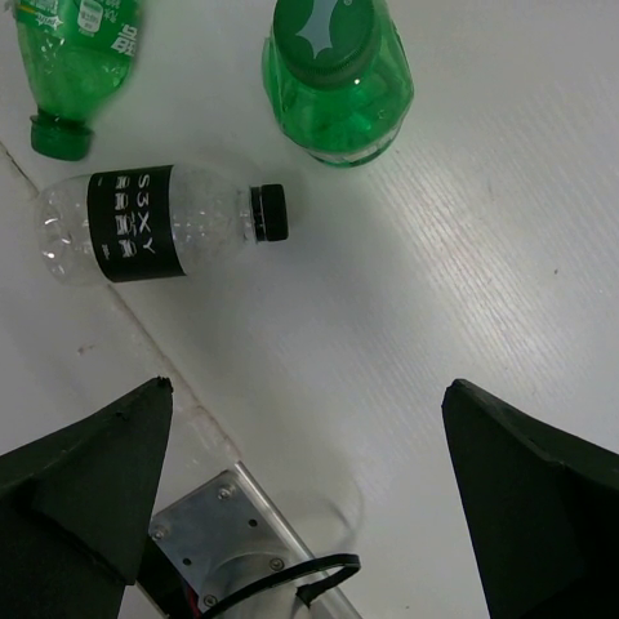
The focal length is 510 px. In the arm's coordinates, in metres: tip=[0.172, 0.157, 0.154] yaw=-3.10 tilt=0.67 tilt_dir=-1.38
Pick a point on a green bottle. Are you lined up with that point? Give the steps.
Green bottle: pixel (79, 44)
Where the gripper would land if lowered vertically: (341, 297)
Error right in the picture: about -0.133 m
Error up in the picture: about 0.138 m
Picture right, in the arm's axes = (cos(yaw), sin(yaw)) = (cos(-3.10), sin(-3.10)) = (-0.999, -0.042)
Picture up, in the arm's axes = (-sin(yaw), cos(yaw)) = (0.042, -0.999)
Move = error right * picture right + error up * picture up = -0.133 * (-0.999, -0.042) + 0.138 * (0.042, -0.999) = (0.139, -0.132) m
New position = tip + move = (0.172, 0.157) + (0.139, -0.132) = (0.311, 0.025) m
Length of the move = sqrt(0.139^2 + (-0.132)^2) = 0.192 m
Lined up (within 0.02 m)? 0.192 >= 0.02, so no
